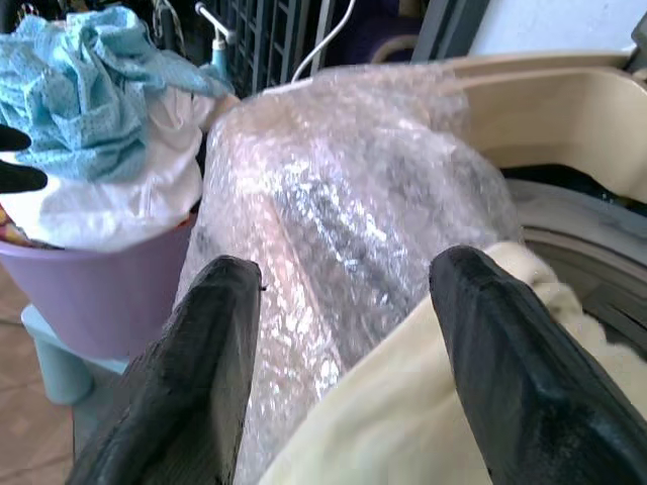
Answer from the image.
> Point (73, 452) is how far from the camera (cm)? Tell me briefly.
Looks like 83.5 centimeters.
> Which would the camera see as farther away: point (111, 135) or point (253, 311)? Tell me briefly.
Point (111, 135), I'd say.
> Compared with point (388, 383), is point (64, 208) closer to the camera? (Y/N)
N
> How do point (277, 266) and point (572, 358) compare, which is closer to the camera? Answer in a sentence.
Point (572, 358) is the nearer one.
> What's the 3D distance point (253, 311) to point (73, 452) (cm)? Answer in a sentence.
The distance is about 98.8 centimeters.
